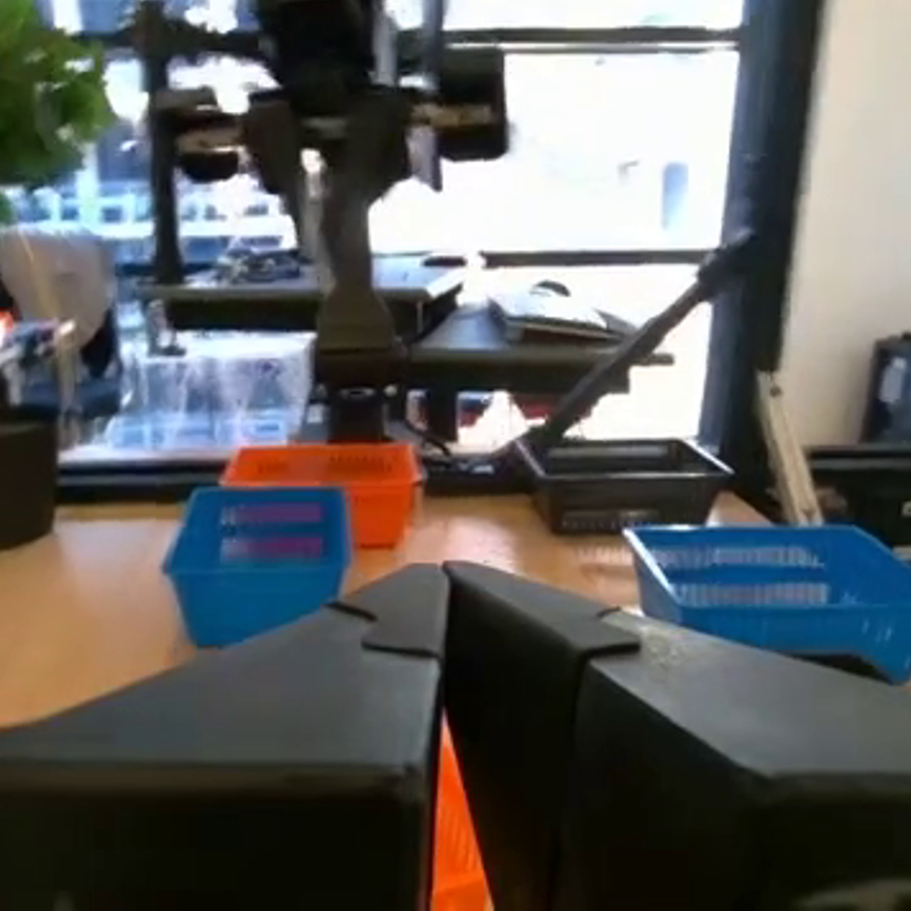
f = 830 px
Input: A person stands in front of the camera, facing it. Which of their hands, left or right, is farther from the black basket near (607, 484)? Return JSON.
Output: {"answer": "right"}
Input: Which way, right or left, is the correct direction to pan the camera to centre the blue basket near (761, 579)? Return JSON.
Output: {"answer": "right"}
